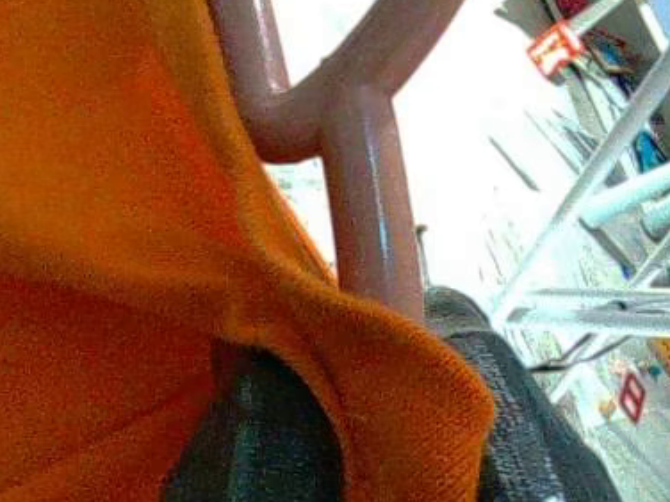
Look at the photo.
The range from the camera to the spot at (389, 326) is 0.059 m.
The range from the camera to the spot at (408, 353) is 0.059 m.
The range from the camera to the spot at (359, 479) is 0.061 m.
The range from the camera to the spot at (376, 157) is 0.069 m.
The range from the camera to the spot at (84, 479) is 0.094 m.
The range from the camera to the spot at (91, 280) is 0.088 m.
